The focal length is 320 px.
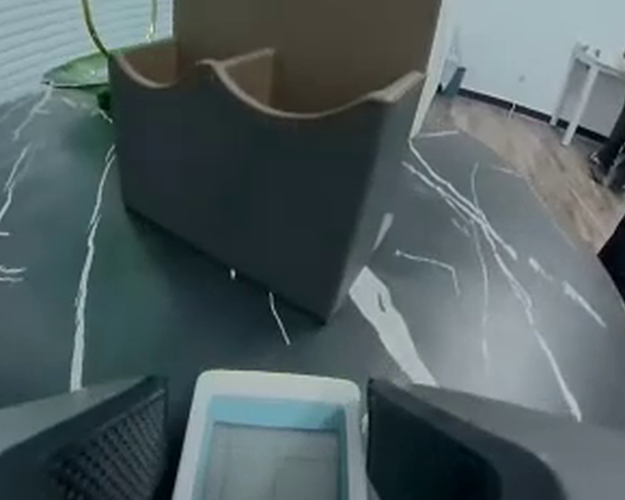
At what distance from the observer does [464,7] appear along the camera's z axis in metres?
2.411

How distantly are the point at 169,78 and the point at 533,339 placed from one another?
26.2 centimetres

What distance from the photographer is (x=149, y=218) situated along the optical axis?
19.0 cm

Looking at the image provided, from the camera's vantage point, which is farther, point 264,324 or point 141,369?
point 264,324

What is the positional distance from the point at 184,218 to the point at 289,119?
0.092 meters

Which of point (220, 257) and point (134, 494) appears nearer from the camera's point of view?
point (134, 494)

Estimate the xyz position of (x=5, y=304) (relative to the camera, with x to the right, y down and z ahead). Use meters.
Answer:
(-0.164, 0.034, 0.129)

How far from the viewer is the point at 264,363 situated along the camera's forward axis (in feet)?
0.447

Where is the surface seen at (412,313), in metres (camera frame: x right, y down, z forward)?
(0.051, 0.032, 0.166)

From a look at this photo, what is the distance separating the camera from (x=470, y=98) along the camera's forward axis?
2974 mm

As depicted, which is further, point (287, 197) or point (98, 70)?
point (98, 70)

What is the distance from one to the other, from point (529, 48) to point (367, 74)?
347.9 cm

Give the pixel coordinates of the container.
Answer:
(283, 98)

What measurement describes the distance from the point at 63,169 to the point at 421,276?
0.293m

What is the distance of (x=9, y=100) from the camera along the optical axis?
39.9cm

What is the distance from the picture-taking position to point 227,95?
117 millimetres

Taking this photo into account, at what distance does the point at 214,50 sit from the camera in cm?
16.8

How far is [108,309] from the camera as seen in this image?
0.142m
